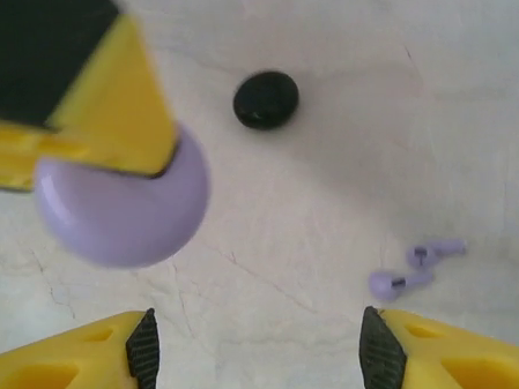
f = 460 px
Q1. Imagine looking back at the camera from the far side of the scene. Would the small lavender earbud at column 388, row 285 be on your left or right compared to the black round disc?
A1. left

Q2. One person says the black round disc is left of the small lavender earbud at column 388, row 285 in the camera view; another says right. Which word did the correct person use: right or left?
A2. left

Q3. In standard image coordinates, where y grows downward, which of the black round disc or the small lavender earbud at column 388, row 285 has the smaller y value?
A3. the black round disc

